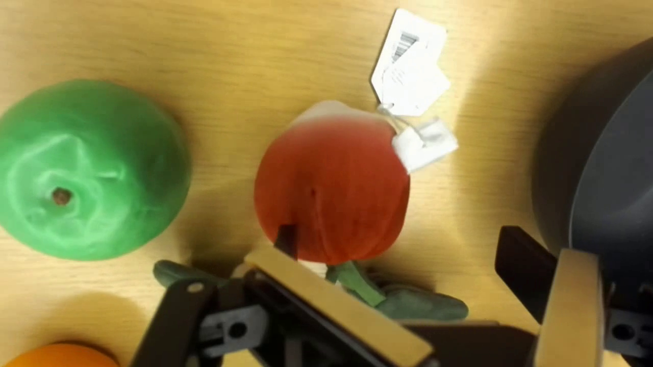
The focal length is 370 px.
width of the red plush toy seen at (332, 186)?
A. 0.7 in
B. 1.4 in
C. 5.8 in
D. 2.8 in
D. 2.8 in

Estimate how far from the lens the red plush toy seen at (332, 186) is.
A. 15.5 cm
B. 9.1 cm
A. 15.5 cm

